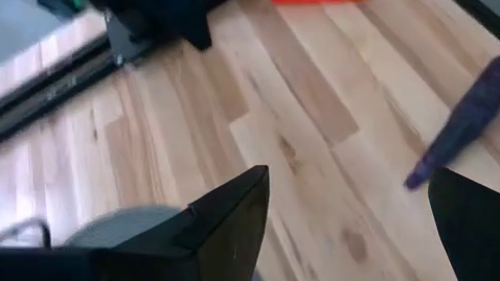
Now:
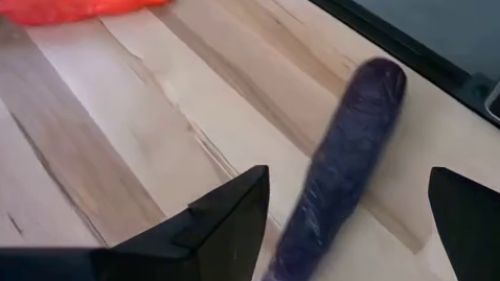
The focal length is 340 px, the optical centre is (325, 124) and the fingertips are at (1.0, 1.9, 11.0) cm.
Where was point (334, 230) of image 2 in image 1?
[460, 149]
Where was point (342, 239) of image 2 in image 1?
[463, 156]
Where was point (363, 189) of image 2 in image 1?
[480, 133]
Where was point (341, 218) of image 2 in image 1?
[464, 145]
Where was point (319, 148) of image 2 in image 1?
[457, 106]
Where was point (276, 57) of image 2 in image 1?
[435, 44]
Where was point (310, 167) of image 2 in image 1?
[450, 116]
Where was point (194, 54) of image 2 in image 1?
[380, 35]
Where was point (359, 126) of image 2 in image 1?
[485, 96]
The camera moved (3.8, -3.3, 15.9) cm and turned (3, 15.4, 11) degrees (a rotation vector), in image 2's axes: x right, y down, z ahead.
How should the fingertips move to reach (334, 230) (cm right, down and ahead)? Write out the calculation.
Same point in image 1: (460, 149)
Lens distortion: small
Without the rotation = (460, 149) rotated by (-3, -15.4, -11) degrees = (367, 149)
Disparity in y = 149 - 230 = -81 px
Pixels from centre = 149 - 124 = 25 px
Depth = (focal length * move down - pixels from centre * move ahead) / disparity = (340 * (-3.3) - 25 * 15.9) / (-81) = (-1122 - 397.5) / (-81) = -1519.5 / (-81) = 18.8 cm
Right of the camera = (x - centre x) * depth / focal length = (334 - 325) * 18.8 / 340 = 0.5 cm
Down from the camera = (y - centre y) * depth / focal length = (230 - 124) * 18.8 / 340 = 5.9 cm
From the fingertips = (right, down, depth) - fingertips = (0.5, 5.9, 18.8) - (1.0, 1.9, 11.0) = (-0.5, 4.0, 7.8) cm
Would the fingertips close on that exact spot? no
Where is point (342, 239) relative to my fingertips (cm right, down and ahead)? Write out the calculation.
Same point in image 1: (463, 156)
Lens distortion: small
Without the rotation = (463, 156) rotated by (-3, -15.4, -11) degrees = (371, 154)
Disparity in y = 154 - 239 = -85 px
Pixels from centre = 154 - 124 = 30 px
Depth = (focal length * move down - pixels from centre * move ahead) / disparity = (340 * (-3.3) - 30 * 15.9) / (-85) = (-1122 - 477) / (-85) = -1599 / (-85) = 18.8 cm
Right of the camera = (x - centre x) * depth / focal length = (342 - 325) * 18.8 / 340 = 0.9 cm
Down from the camera = (y - centre y) * depth / focal length = (239 - 124) * 18.8 / 340 = 6.4 cm
From the fingertips = (right, down, depth) - fingertips = (0.9, 6.4, 18.8) - (1.0, 1.9, 11.0) = (-0.1, 4.5, 7.8) cm
Would the fingertips close on that exact spot? no
